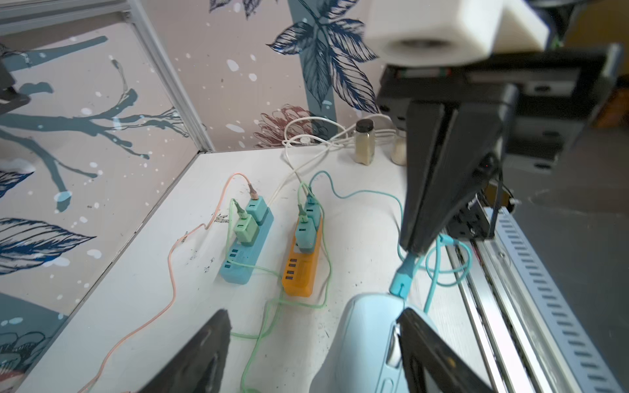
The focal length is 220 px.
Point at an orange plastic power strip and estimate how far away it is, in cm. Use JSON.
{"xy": [298, 279], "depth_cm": 37.3}
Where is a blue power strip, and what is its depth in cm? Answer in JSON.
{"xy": [243, 254], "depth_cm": 42.5}
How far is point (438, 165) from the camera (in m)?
0.118
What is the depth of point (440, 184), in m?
0.118
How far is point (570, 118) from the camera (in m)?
0.108
